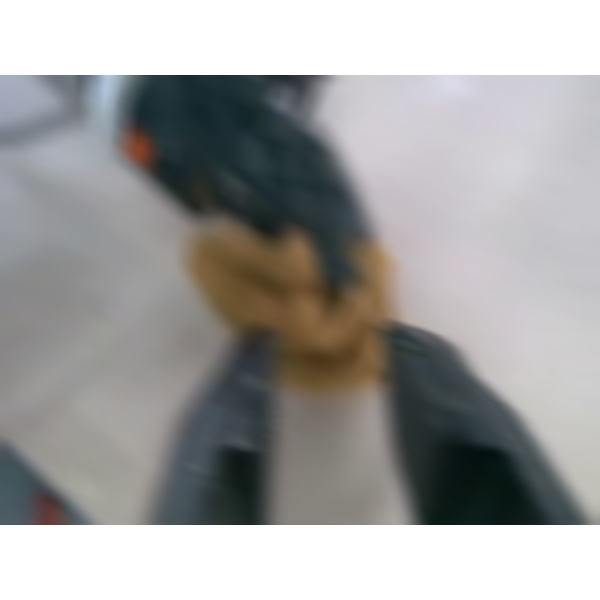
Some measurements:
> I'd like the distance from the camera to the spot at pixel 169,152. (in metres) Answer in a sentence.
The depth is 0.131 m.
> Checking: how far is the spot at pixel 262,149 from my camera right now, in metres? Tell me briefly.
Around 0.110 m.
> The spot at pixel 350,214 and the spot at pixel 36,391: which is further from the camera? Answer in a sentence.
That would be the spot at pixel 36,391.
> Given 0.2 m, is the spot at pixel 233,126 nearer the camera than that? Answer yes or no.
Yes.
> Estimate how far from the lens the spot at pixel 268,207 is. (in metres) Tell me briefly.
Estimated at 0.113 m.
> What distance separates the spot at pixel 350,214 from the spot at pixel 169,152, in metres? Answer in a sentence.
My estimate is 0.068 m.
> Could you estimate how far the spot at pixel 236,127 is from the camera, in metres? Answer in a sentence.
That's 0.111 m.
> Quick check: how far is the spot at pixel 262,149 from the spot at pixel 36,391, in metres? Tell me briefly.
Just about 0.138 m.
